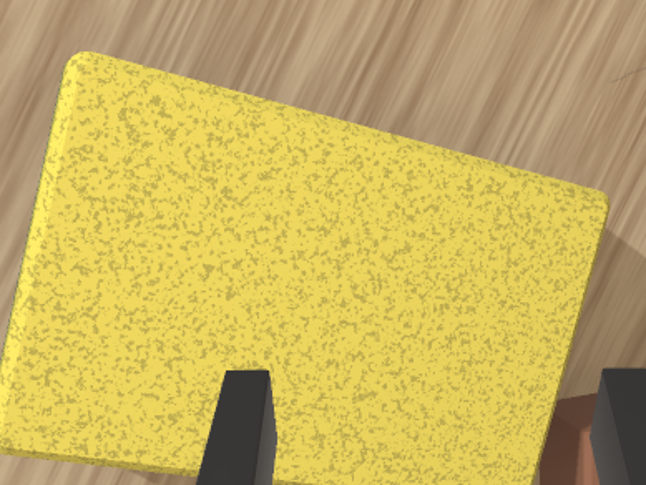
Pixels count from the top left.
[request] Give the depth of the sponge @ 296,279 relative to the camera.
[reply] 0.168 m
[request] Would you say the spot at pixel 52,289 sits under 0.1 m away from the camera? Reply YES or NO.
[reply] NO
[request] I want to know how far the spot at pixel 158,37 is from the camera.
[reply] 0.183 m
[request] Straight-line distance, the spot at pixel 5,414 to the sponge @ 296,279?
[reply] 0.052 m
[request] Is the spot at pixel 5,414 in front of the spot at pixel 538,392, as seen from the camera? Reply YES or NO.
[reply] YES
[request] What's the depth of the spot at pixel 399,264 in this frame?
[reply] 0.173 m
[request] Roughly how far is the spot at pixel 538,392 from the spot at pixel 158,37 in the actual scene?
[reply] 0.100 m
[request] distance from camera to the spot at pixel 341,190?
[reply] 0.168 m
